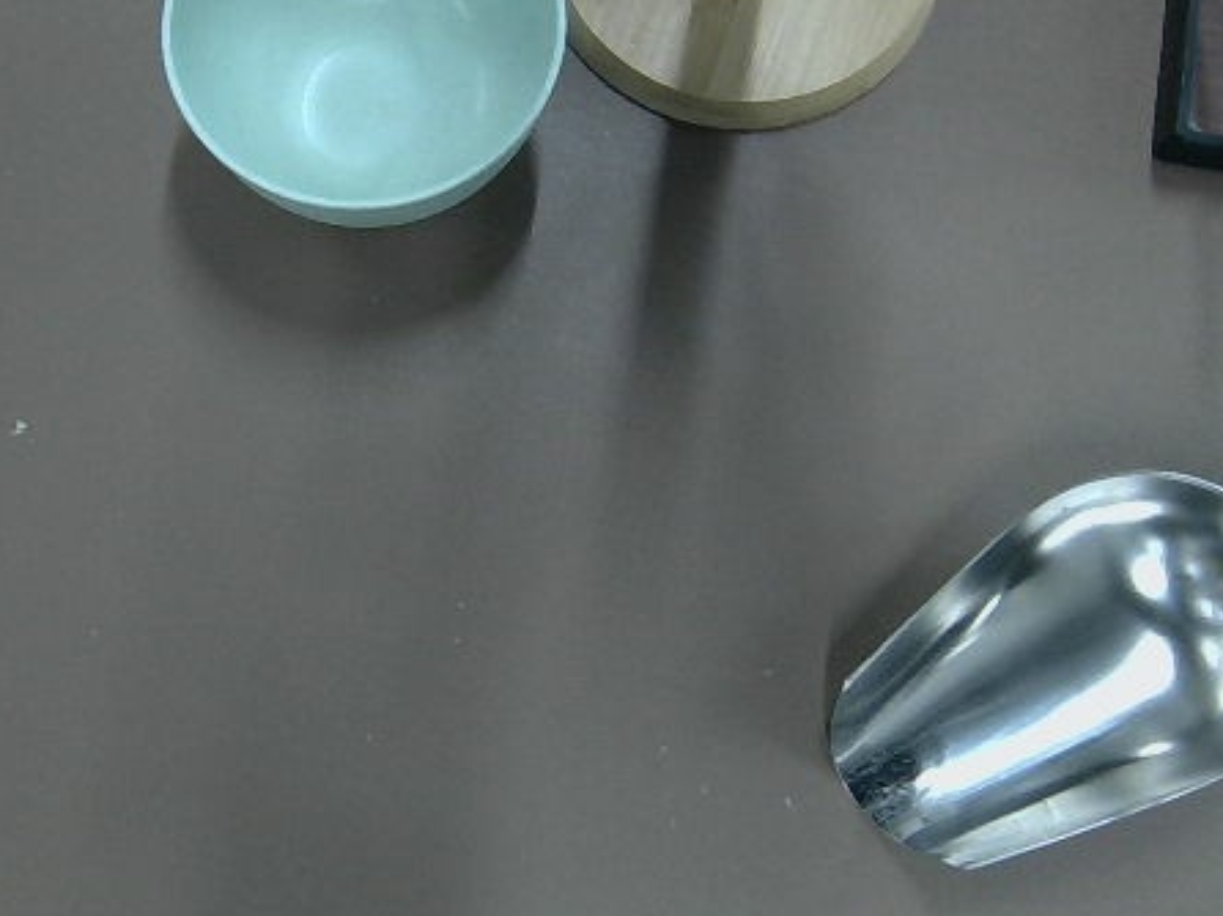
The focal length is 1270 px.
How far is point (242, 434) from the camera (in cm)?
45.1
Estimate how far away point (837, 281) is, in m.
0.46
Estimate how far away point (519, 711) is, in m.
0.43
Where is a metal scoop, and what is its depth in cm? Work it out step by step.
Position in the image: (1122, 648)
Opposite edges: (1042, 506), (1152, 805)
Size in pixels = √((1152 − 1042)² + (805 − 506)²) = 319 px
True size ≈ 9.6 cm
Distance = focal length × true size / size in pixels = 1270 × 9.6 / 319 = 38.2 cm
